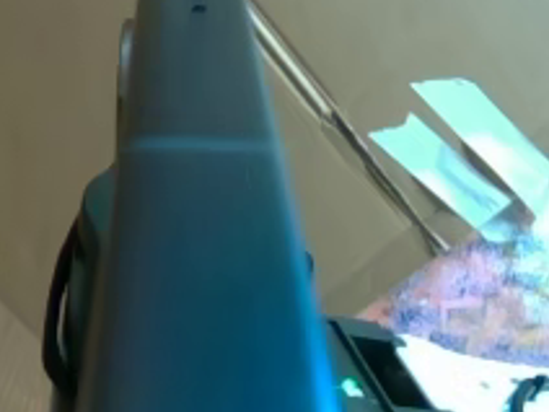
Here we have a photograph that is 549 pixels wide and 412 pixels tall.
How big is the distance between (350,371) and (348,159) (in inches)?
27.85

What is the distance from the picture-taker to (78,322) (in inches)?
9.31

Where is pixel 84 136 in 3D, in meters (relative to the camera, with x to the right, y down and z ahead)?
(-0.220, -0.080, 0.955)

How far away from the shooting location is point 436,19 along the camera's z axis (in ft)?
3.197

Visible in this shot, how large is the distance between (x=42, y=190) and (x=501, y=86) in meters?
0.529

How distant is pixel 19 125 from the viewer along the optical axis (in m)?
0.940

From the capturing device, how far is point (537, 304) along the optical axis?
1.097 meters

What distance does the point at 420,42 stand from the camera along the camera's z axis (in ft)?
3.213

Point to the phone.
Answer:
(203, 335)

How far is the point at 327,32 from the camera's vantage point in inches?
37.85

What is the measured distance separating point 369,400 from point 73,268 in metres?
0.120

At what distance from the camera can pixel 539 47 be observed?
1.000 meters

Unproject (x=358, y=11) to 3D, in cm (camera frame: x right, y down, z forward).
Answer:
(8.4, -20.7, 96.0)

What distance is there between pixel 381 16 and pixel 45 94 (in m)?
0.378

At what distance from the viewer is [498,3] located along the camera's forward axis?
0.980 metres
